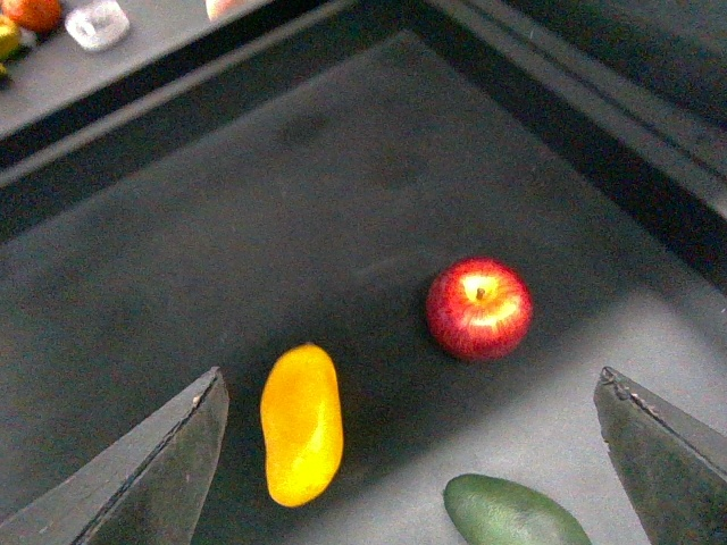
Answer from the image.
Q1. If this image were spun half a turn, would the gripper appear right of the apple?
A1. yes

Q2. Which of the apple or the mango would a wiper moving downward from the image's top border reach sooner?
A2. the apple

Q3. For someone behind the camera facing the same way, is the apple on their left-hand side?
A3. no

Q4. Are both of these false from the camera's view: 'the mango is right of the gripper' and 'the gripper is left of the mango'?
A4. yes

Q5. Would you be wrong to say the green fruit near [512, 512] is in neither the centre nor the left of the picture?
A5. no

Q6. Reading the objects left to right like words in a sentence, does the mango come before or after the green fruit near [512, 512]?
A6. before

